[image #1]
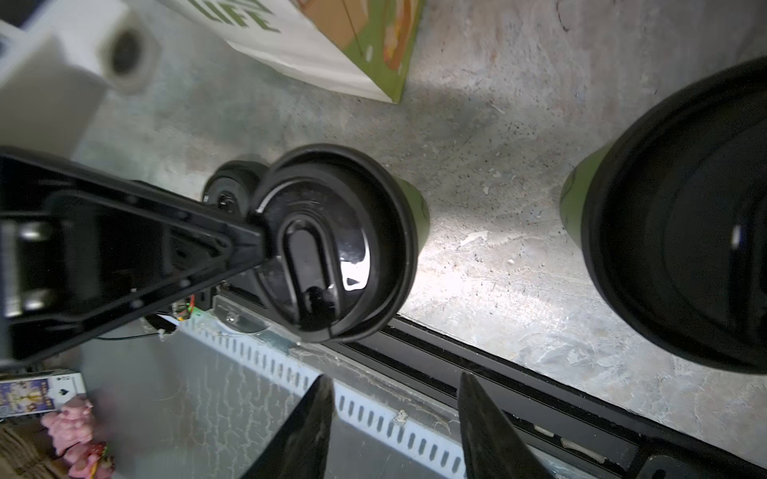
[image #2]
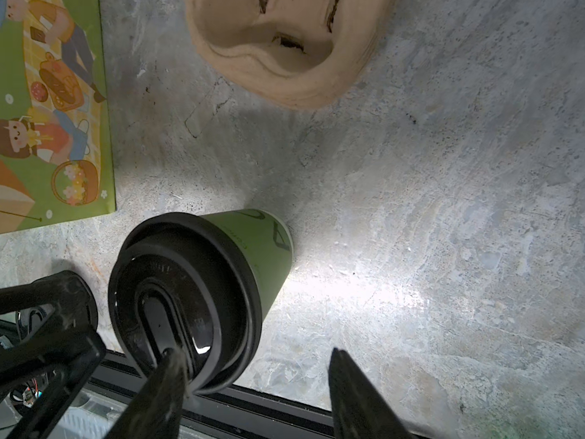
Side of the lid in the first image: right.
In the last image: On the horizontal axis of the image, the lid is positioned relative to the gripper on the left.
